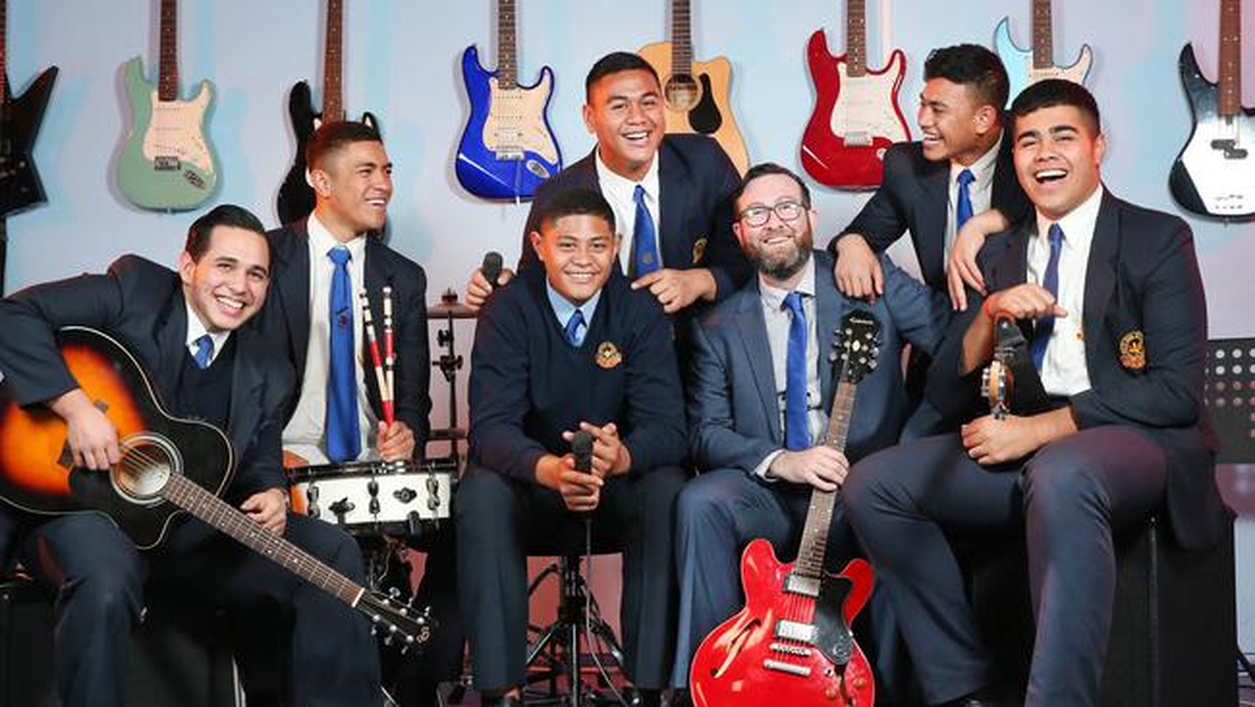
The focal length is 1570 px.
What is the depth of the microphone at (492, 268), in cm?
435.5
